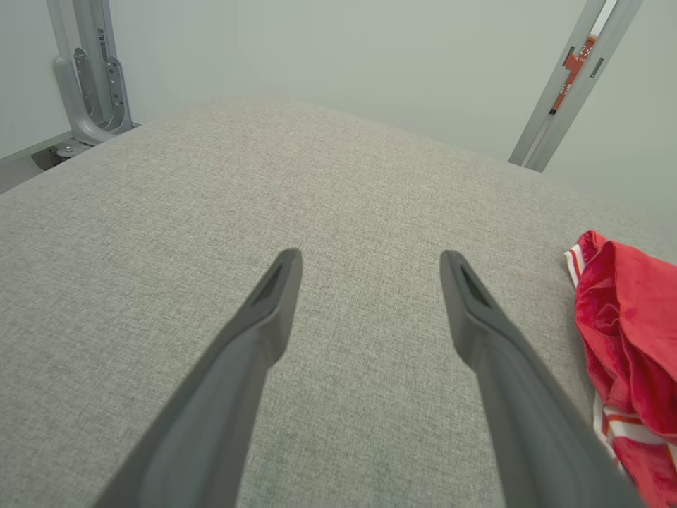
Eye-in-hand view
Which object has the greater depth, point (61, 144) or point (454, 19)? point (61, 144)
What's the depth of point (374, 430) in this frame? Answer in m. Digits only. 0.168
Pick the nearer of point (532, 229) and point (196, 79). point (532, 229)
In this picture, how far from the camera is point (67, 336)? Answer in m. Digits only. 0.178
